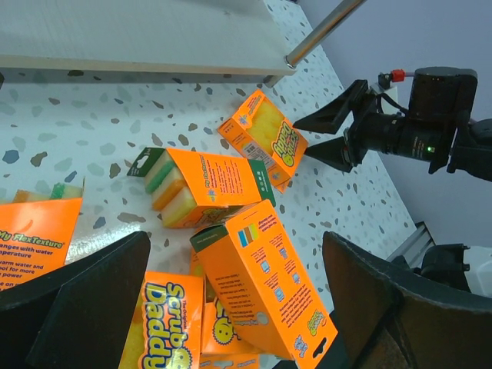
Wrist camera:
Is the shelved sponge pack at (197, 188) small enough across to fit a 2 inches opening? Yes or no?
No
